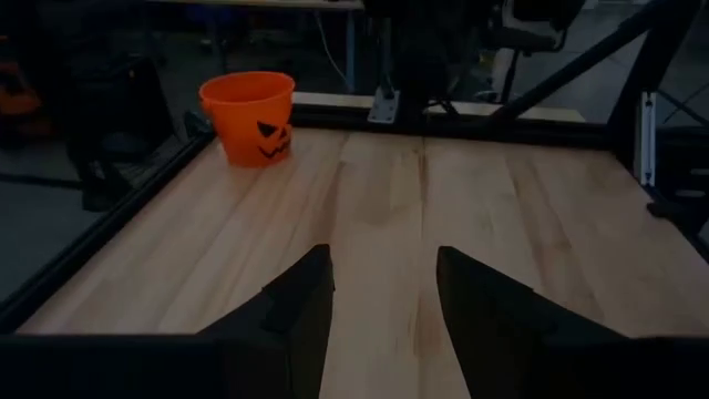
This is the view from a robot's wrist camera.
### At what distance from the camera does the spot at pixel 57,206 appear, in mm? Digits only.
1801

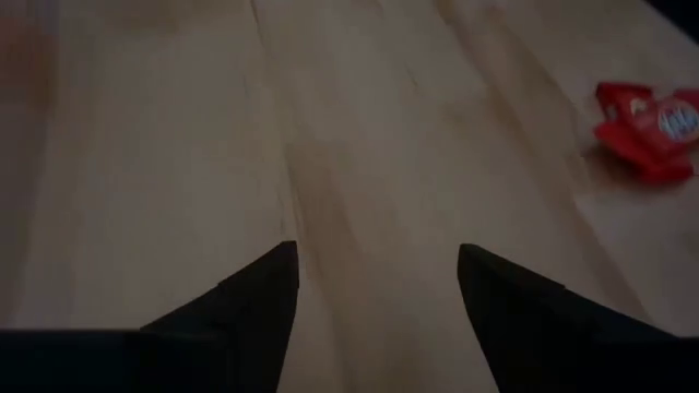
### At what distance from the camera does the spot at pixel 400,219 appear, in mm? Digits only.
168

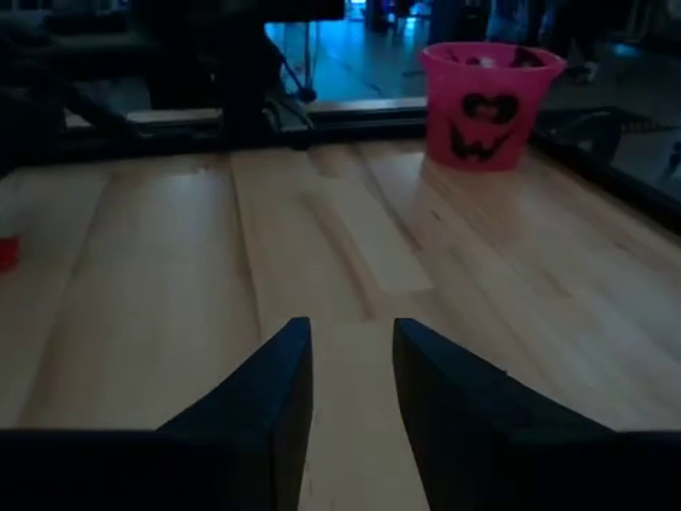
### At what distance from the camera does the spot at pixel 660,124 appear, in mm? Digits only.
3208

